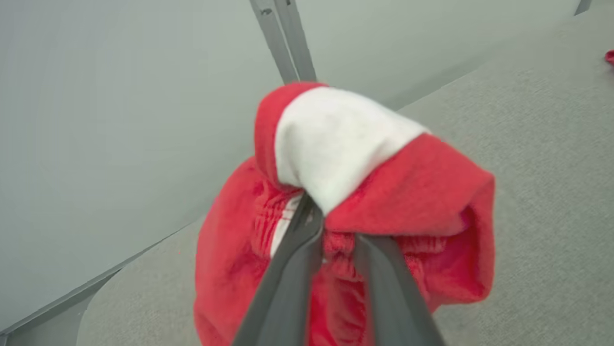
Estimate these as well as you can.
- How far off is the spot at pixel x=57, y=332 from whoever took this picture?
- 77.9 cm.
- Which one is farther, camera-wise: the spot at pixel x=401, y=89 or the spot at pixel x=237, y=74?
- The spot at pixel x=401, y=89.
- Distance between the spot at pixel x=539, y=171 and the spot at pixel x=280, y=23 please
- 48.4 cm.
- Which is further off, the spot at pixel x=539, y=171 or the spot at pixel x=595, y=39?
- The spot at pixel x=595, y=39.
- Straight-line distance, the spot at pixel x=401, y=89 to the spot at pixel x=587, y=131?
- 49.7 cm.
